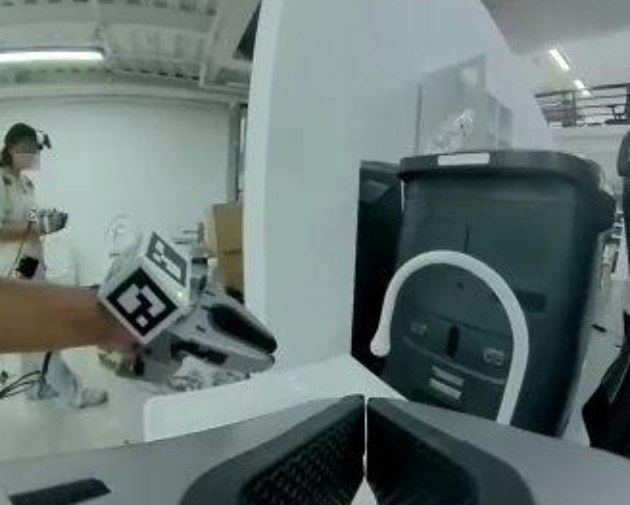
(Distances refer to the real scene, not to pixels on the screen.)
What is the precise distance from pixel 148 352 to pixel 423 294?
66.1cm

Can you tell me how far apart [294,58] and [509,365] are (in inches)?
33.13

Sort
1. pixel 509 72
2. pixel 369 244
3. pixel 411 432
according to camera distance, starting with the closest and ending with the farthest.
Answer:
1. pixel 411 432
2. pixel 369 244
3. pixel 509 72

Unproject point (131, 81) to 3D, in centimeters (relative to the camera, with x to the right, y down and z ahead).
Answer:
(-211.1, -187.1, 280.9)

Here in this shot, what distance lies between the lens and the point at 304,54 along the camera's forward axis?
1.877 ft

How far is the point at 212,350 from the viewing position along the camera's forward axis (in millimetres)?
295

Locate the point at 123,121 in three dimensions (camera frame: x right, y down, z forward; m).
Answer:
(-2.218, -1.456, 2.960)

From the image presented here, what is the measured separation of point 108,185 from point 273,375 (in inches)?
134.18

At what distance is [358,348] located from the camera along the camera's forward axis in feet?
3.308

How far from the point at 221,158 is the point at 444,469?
377.0cm

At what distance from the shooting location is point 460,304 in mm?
648

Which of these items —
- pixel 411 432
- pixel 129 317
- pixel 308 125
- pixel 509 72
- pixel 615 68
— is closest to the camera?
pixel 411 432

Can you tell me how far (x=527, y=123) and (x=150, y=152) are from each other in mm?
4109

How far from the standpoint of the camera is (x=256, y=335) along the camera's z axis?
0.352m

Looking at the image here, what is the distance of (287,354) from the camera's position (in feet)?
2.289

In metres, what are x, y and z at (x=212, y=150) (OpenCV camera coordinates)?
(-1.256, -1.209, 3.387)

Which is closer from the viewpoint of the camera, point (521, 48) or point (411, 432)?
point (411, 432)

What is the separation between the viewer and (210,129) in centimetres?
334.0

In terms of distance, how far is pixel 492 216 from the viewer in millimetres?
571

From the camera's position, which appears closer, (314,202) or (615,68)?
(314,202)

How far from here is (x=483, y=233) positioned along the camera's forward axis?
1.947 feet

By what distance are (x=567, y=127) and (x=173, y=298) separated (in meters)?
5.850

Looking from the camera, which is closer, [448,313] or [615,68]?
[448,313]
